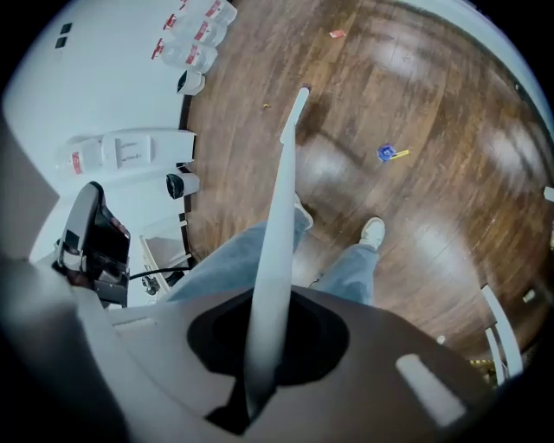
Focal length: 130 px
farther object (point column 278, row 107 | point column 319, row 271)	point column 319, row 271
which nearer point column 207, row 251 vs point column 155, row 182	point column 155, row 182
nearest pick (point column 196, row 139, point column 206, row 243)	point column 196, row 139
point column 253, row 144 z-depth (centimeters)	76.5
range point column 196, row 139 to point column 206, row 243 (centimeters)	129.8
